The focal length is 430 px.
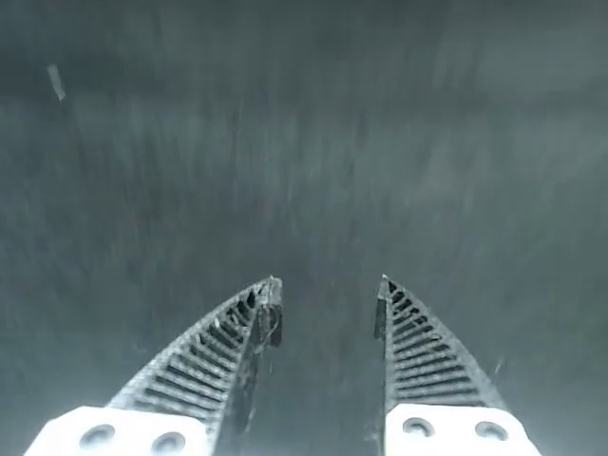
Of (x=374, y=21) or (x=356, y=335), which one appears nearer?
(x=356, y=335)

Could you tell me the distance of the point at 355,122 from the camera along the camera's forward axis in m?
0.196

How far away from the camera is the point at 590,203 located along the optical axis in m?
0.182

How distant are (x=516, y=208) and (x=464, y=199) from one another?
0.021 meters

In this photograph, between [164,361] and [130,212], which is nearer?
[164,361]

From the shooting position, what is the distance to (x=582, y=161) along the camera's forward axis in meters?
0.189

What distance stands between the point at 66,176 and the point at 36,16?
0.093 metres

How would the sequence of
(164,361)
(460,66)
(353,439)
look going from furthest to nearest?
1. (460,66)
2. (353,439)
3. (164,361)

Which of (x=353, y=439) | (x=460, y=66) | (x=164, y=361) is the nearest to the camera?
(x=164, y=361)

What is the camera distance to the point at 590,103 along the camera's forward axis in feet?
0.656

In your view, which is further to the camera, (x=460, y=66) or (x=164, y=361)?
(x=460, y=66)

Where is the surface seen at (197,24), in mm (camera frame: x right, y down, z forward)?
(-51, -98, 214)

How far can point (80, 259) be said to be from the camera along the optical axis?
0.172 meters

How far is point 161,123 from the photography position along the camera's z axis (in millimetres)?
195

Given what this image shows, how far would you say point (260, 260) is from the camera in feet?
0.571

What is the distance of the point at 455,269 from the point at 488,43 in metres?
0.117

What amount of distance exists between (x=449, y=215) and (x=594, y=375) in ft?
0.257

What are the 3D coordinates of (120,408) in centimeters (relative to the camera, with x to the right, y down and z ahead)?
(-3.3, 3.5, 8.1)

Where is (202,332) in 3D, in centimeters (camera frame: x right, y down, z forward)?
(-2.3, 2.7, 10.4)

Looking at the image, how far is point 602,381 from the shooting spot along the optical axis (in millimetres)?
158

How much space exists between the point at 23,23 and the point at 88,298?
14.6 cm

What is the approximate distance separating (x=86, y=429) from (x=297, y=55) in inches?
7.13

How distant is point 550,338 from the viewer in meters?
0.163
